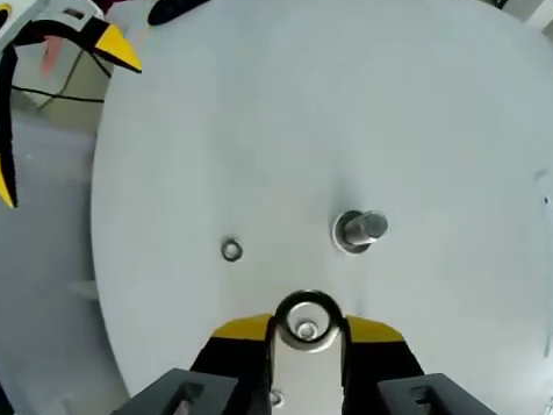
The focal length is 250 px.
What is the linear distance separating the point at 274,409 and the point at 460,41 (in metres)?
0.550

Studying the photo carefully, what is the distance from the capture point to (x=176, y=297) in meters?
0.206

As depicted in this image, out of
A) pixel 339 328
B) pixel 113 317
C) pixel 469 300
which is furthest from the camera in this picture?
pixel 113 317

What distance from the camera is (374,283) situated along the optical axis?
195 millimetres

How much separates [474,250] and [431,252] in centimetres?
5.8

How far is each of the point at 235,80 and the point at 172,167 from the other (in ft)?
0.376

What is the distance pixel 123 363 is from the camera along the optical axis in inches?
7.75

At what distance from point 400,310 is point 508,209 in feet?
0.600

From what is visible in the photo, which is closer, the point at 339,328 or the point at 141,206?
the point at 339,328

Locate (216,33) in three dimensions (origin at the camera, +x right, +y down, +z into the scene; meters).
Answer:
(-0.085, -0.231, 0.262)

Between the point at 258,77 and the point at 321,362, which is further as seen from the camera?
the point at 258,77

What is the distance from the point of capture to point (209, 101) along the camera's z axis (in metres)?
0.240

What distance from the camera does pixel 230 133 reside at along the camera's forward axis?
0.230 metres

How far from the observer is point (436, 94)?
0.224 metres

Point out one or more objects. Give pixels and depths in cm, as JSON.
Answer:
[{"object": "bolt", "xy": [360, 228], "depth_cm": 14.1}, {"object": "washer", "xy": [307, 320], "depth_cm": 19.4}]

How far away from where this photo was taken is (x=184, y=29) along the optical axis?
10.67 inches

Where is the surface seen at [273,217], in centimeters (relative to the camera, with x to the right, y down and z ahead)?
(-0.3, 0.9, 21.2)

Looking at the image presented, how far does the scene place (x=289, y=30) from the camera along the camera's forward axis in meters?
0.253
